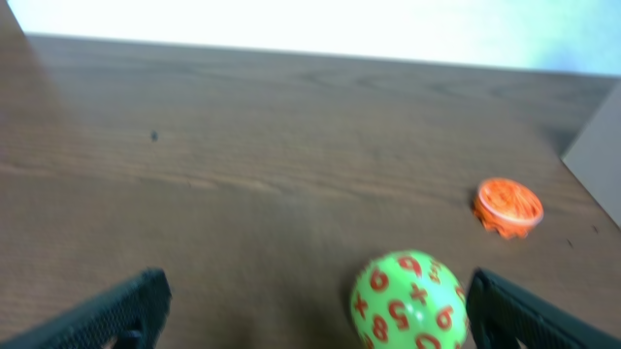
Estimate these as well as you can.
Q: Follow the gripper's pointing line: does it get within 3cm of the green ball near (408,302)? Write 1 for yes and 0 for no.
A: 0
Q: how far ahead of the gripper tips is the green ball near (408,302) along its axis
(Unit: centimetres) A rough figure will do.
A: 4
